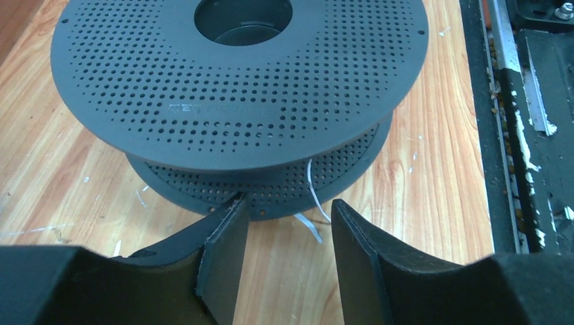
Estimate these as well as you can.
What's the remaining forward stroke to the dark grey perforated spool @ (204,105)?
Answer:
About 0.021m.
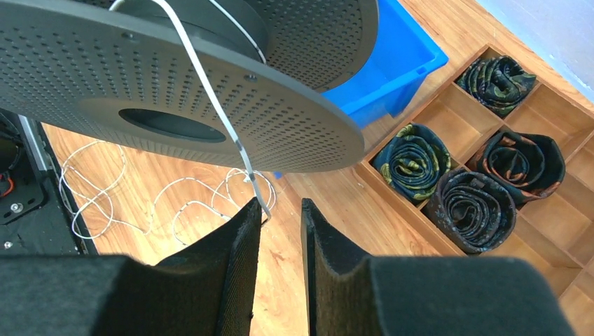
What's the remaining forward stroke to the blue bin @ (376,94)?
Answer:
About 0.197m.
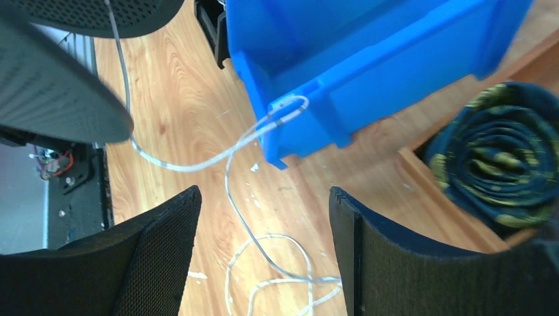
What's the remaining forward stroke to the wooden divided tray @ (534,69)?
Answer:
About 0.107m.
